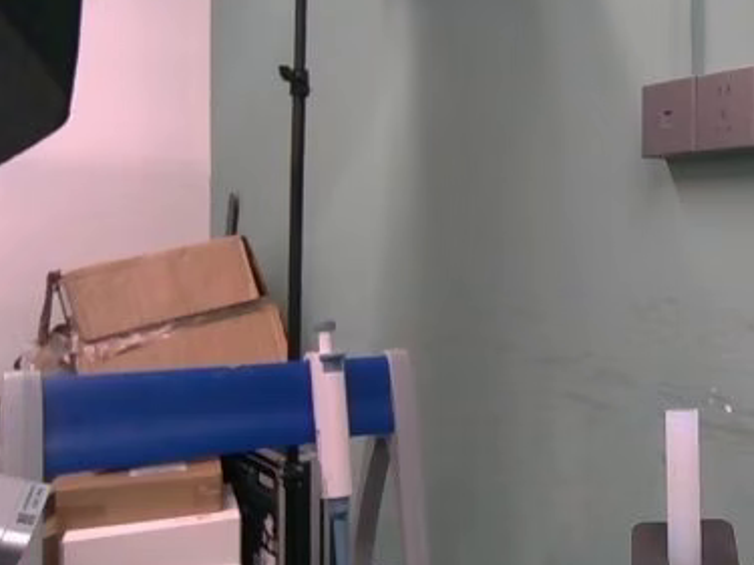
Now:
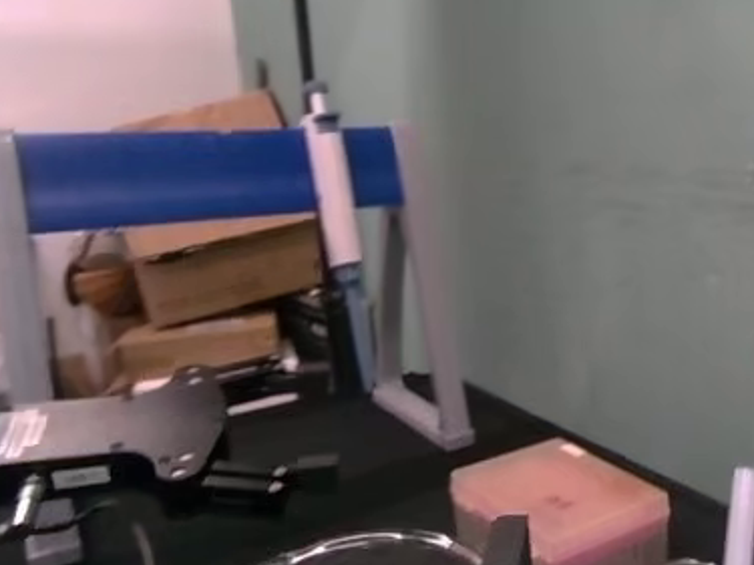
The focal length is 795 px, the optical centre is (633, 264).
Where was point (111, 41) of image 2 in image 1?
[86, 167]
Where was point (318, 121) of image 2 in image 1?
[324, 361]
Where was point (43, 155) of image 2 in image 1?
[64, 398]
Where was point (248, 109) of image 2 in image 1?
[221, 256]
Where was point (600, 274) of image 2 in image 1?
[562, 464]
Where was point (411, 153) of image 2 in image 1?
[404, 381]
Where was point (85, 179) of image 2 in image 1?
[102, 420]
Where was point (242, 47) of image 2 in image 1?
[216, 178]
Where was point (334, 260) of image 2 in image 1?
[326, 492]
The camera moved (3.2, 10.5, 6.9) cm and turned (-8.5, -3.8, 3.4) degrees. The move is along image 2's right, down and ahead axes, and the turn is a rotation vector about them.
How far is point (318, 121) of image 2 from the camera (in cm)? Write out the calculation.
Match in image 1: (324, 361)
Lens distortion: small
Corrected for the turn = (324, 361) rotated by (8.5, 3.8, -3.4) degrees = (388, 258)
Parallax in y = 258 - 121 = 137 px
Pixels from centre = 258 - 264 = -6 px
Depth = (focal length · move down - pixels from centre · move ahead) / parallax = (795 · 10.5 - (-6) · 6.9) / 137 = (8347.5 - (-41.4)) / 137 = 8388.9 / 137 = 61.2 cm
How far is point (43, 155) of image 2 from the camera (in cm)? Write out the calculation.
Match in image 1: (64, 398)
Lens distortion: too large to triangulate
Depth ≈ 51.9 cm
